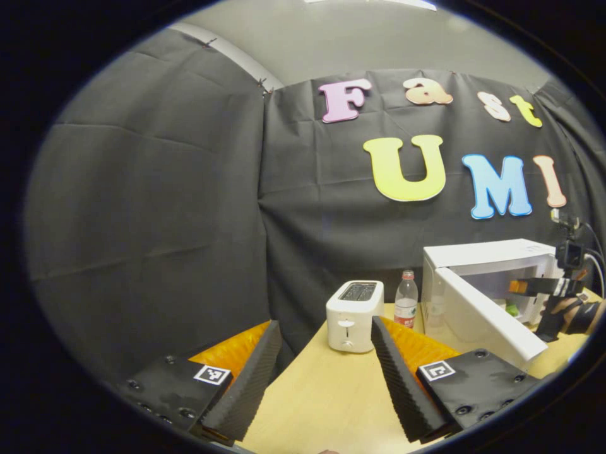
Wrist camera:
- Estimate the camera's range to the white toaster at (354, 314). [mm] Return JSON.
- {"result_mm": 422}
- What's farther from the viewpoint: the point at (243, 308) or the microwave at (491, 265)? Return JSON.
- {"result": "point at (243, 308)"}
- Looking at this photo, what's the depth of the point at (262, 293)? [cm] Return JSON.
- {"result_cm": 81.4}
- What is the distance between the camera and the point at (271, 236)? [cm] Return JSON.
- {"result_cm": 88.8}
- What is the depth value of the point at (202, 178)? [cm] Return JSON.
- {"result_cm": 65.3}
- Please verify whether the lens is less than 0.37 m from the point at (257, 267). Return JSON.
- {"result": false}
